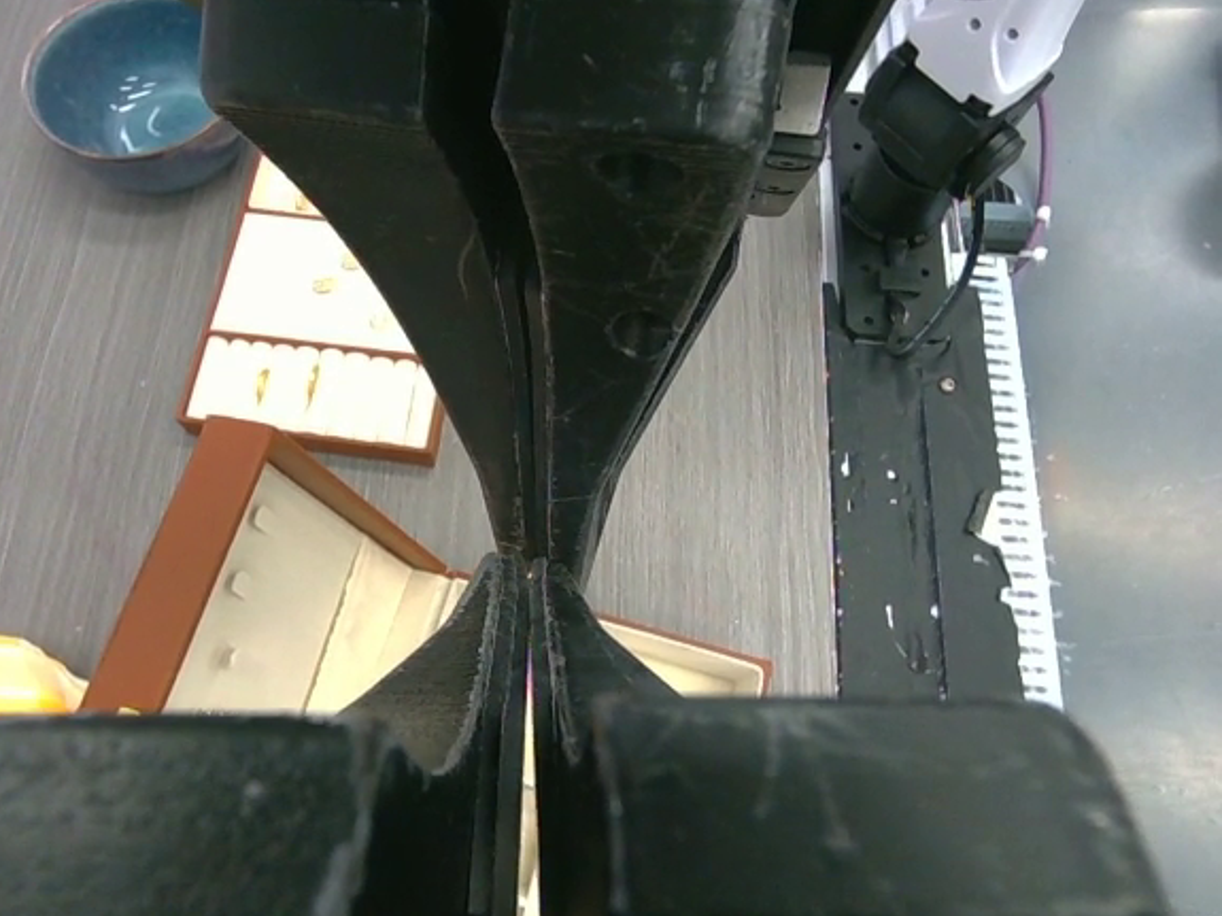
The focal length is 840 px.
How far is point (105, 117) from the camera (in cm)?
56.1
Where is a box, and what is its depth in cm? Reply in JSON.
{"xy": [266, 577], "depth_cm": 31.6}
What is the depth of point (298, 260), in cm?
53.2
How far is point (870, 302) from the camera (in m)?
0.55
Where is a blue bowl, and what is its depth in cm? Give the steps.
Pixel: (137, 92)
Edge pixels: (91, 3), (164, 193)
Size in the image = sqrt((164 - 91)^2 + (193 - 3)^2) = 204 px
Physical size ≈ 13.4 cm
Depth = focal length * physical size / size in the image = 840 * 13.4 / 204 = 55.2 cm
